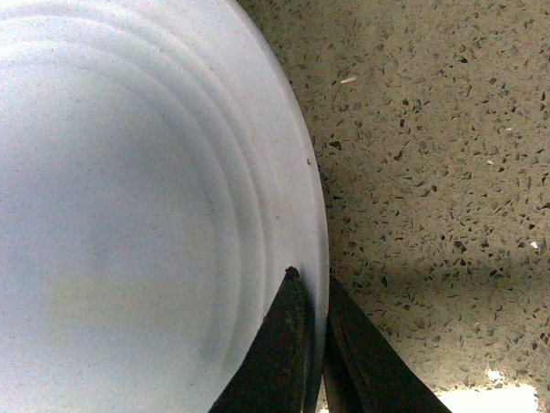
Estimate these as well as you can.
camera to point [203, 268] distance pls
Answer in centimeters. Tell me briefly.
Point [203, 268] lies at roughly 11.5 cm from the camera.
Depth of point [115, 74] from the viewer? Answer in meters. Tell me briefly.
Measured from the camera, point [115, 74] is 0.122 m away.
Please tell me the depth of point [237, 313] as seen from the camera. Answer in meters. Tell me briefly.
Looking through the camera, point [237, 313] is about 0.113 m away.
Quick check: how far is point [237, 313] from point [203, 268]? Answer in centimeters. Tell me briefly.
The 3D distance between point [237, 313] and point [203, 268] comes to 1.8 cm.
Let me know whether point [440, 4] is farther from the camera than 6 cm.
Yep.
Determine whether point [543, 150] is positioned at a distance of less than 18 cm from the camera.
Yep.
